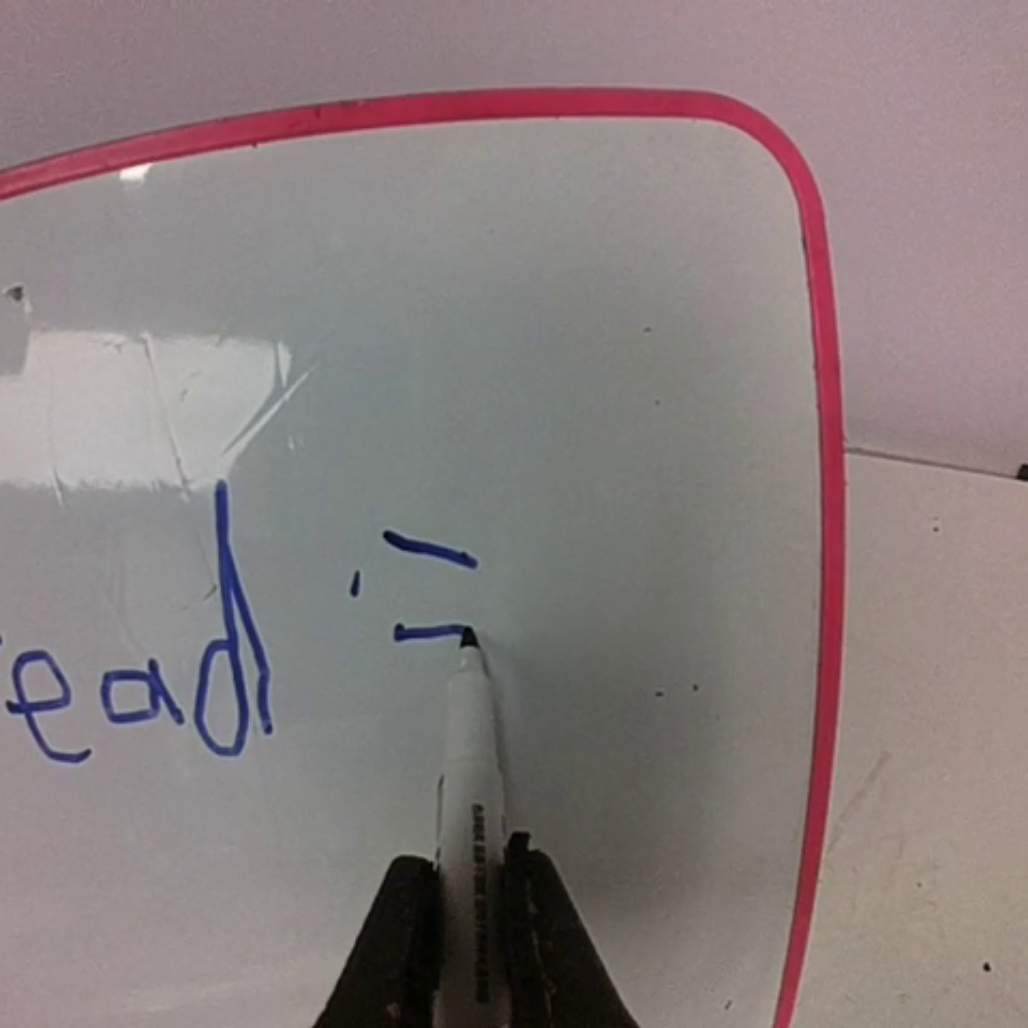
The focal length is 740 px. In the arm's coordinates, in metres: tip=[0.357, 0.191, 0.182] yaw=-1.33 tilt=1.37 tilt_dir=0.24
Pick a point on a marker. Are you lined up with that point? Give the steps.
Marker: pixel (465, 793)
Going straight down, the gripper lands at: (482, 885)
Error right in the image ≈ -0.002 m
Error up in the image ≈ 0.013 m
Image right, in the arm's axes = (cos(yaw), sin(yaw)) = (cos(-1.33), sin(-1.33)) = (0.238, -0.971)
Image up, in the arm's axes = (-sin(yaw), cos(yaw)) = (0.971, 0.238)
Move = error right × image right + error up × image up = -0.002 × (0.238, -0.971) + 0.013 × (0.971, 0.238) = (0.012, 0.005) m
New position = tip + move = (0.357, 0.191) + (0.012, 0.005) = (0.369, 0.196) m
Length of the move = √(0.012² + 0.005²) = 0.013 m
Lined up (within 0.02 m)? 0.013 < 0.02, so yes
